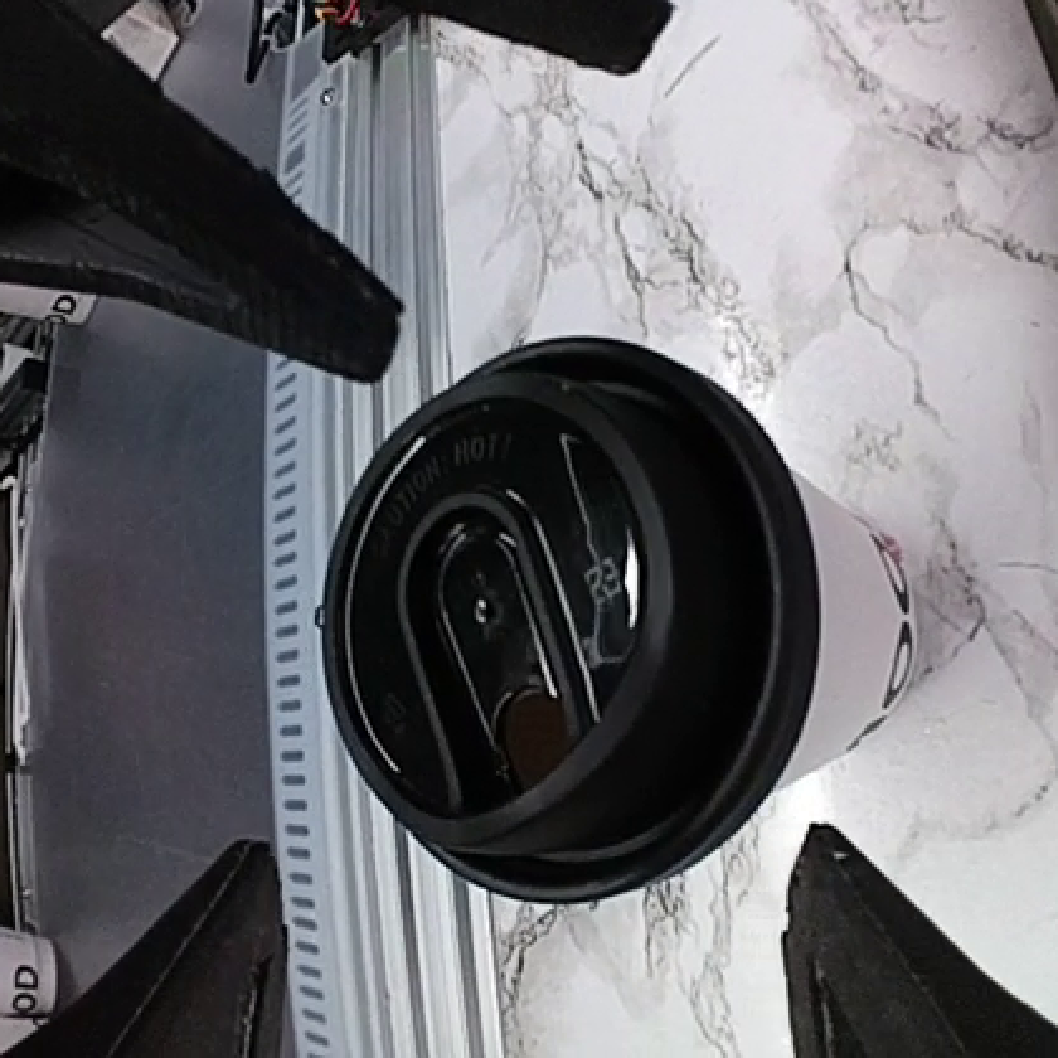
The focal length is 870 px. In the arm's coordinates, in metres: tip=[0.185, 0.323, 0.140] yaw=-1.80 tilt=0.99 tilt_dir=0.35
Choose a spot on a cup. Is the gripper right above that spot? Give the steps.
Cup: at (605, 628)
Going straight down, the gripper lands at: (620, 866)
Gap right in the picture ≈ 0.005 m
Gap up in the picture ≈ 0.033 m
Picture right, in the arm's axes = (cos(yaw), sin(yaw)) = (cos(-1.80), sin(-1.80)) = (-0.227, -0.974)
Picture up, in the arm's axes = (-sin(yaw), cos(yaw)) = (0.974, -0.227)
Move = gap right × picture right + gap up × picture up = 0.005 × (-0.227, -0.974) + 0.033 × (0.974, -0.227) = (0.031, -0.012) m
Goal = tip + move = (0.185, 0.323) + (0.031, -0.012) = (0.216, 0.311) m
Length of the move = √(0.031² + (-0.012)²) = 0.033 m
Lined up (within 0.02 m)? 0.033 ≥ 0.02, so no
